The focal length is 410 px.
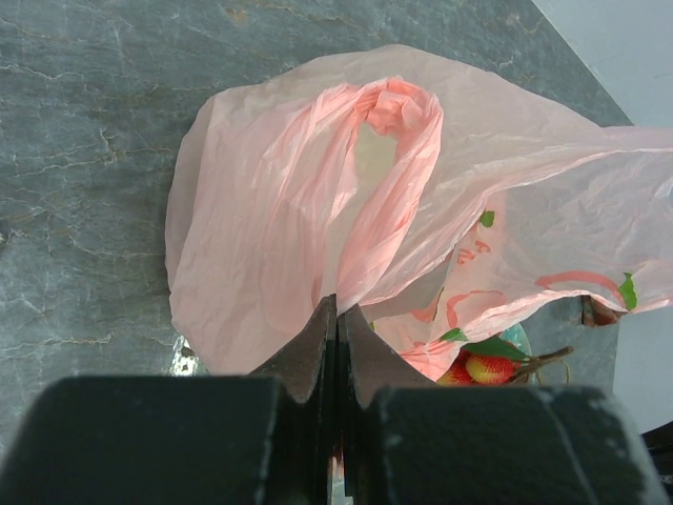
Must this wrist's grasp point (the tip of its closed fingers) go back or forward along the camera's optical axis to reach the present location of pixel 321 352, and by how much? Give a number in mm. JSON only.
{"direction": "back", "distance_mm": 56}

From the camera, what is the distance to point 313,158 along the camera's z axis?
0.515 feet

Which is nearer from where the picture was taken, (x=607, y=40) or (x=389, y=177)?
(x=389, y=177)

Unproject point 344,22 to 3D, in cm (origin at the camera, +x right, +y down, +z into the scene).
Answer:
(0.2, -21.0, 37.1)

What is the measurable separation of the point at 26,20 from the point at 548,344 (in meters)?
0.681

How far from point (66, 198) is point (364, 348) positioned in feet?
0.770

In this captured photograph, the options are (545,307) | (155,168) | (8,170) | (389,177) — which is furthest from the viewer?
(545,307)

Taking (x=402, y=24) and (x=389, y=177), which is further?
(x=402, y=24)

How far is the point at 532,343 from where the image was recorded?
58.8 cm

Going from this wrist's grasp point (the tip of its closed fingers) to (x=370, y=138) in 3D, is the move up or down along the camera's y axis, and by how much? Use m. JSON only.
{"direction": "up", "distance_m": 0.062}

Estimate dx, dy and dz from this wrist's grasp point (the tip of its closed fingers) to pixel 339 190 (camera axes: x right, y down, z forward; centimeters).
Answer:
(0.0, -4.2, 0.2)

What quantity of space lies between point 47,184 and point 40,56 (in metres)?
0.074

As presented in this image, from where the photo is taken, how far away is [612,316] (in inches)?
25.74

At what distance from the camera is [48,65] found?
0.240 m

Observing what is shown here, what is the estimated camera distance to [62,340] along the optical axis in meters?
0.247

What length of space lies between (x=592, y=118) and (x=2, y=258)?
813mm

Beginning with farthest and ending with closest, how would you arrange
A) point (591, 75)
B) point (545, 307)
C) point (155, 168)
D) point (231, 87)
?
point (591, 75)
point (545, 307)
point (231, 87)
point (155, 168)

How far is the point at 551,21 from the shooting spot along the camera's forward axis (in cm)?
60.3

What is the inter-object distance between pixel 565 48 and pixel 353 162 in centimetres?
65.6

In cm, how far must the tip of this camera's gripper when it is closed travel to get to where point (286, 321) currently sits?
3.1

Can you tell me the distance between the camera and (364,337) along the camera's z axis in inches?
4.14

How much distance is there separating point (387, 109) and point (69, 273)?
0.712ft

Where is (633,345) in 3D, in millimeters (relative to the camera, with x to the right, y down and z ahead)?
(568, 179, 795)

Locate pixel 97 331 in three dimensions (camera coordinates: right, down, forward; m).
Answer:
(-0.155, 0.049, 0.258)

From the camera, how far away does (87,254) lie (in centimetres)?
25.4

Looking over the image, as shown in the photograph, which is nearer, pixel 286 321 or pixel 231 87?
pixel 286 321

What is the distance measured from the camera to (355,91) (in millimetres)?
145
